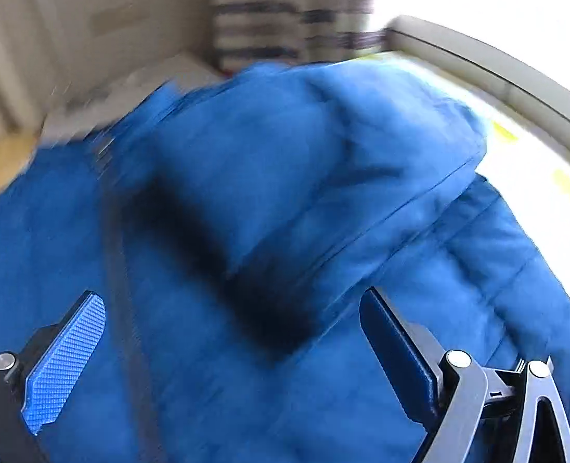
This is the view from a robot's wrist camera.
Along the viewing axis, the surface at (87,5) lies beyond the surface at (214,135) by 42.9 cm.
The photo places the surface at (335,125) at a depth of 19.1 cm.
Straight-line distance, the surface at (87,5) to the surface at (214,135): 89.8 cm.
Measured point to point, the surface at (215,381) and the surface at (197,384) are 1.0 cm apart.
